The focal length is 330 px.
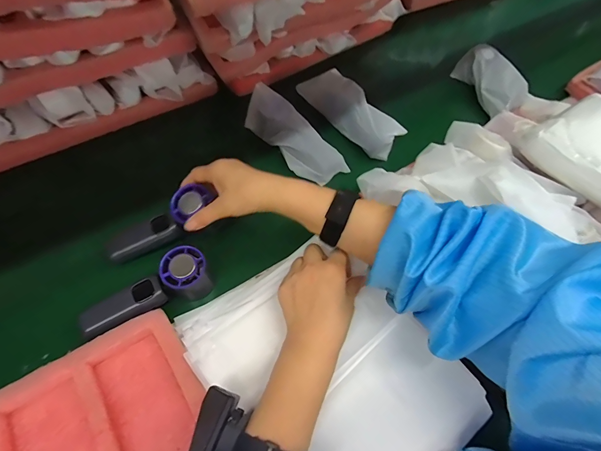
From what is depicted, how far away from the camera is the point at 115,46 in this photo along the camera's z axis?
18.76 inches

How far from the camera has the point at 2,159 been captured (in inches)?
19.52

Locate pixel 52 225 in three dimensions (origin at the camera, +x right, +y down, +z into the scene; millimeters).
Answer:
(-471, -1, 623)

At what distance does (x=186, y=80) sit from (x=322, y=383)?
0.520 m

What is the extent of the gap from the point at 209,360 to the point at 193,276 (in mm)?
97

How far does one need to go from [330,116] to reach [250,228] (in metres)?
0.246

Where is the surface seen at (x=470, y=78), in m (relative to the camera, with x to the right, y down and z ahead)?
(0.347, -0.300, 0.666)

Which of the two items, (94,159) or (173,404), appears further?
(94,159)

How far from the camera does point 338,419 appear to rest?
0.327 metres

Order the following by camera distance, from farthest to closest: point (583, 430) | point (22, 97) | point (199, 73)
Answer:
point (199, 73), point (22, 97), point (583, 430)

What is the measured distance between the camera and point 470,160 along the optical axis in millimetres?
464

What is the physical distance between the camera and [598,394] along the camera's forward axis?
0.202m

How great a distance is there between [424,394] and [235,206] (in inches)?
11.46

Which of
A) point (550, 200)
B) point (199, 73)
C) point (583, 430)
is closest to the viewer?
point (583, 430)

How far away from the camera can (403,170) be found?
18.94 inches

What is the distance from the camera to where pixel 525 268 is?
0.895 feet

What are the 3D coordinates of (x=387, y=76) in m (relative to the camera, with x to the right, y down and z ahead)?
(0.252, -0.432, 0.947)

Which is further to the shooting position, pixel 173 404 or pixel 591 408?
pixel 173 404

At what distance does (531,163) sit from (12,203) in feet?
2.816

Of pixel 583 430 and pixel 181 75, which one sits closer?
pixel 583 430

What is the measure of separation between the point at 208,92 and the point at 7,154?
1.066ft

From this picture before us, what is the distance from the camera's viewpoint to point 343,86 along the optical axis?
570mm

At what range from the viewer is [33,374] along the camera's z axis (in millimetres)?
333
